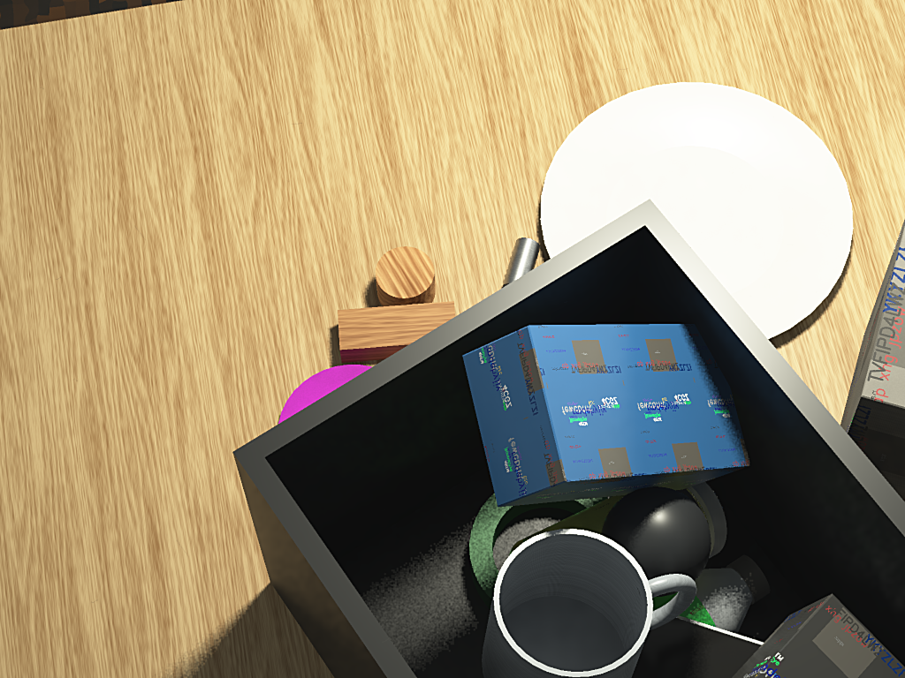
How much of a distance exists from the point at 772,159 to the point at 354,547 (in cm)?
42.9

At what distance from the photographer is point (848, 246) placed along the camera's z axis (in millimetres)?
1477

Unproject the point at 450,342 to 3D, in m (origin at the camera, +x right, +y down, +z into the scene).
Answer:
(-0.001, 0.002, 1.221)

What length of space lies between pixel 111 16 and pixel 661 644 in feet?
2.201

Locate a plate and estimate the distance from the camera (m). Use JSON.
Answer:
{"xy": [712, 191], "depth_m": 1.515}

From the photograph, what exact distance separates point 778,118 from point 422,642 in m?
0.479

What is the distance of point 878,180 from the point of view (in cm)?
152.1

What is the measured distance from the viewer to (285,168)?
1.536m

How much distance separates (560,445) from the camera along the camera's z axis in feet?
3.789

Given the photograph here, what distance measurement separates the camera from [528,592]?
4.044ft

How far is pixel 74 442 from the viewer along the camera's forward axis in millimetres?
1438

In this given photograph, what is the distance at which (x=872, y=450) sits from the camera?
1288mm

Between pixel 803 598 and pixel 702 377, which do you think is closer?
pixel 702 377

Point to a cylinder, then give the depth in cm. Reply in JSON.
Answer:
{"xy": [405, 277], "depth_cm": 145.9}

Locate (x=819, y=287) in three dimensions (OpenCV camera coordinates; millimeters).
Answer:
(262, -37, 1464)

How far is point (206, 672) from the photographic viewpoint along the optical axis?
4.466 ft

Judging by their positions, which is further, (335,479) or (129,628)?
(129,628)

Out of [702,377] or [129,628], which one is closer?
[702,377]

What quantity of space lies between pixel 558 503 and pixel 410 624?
5.13 inches
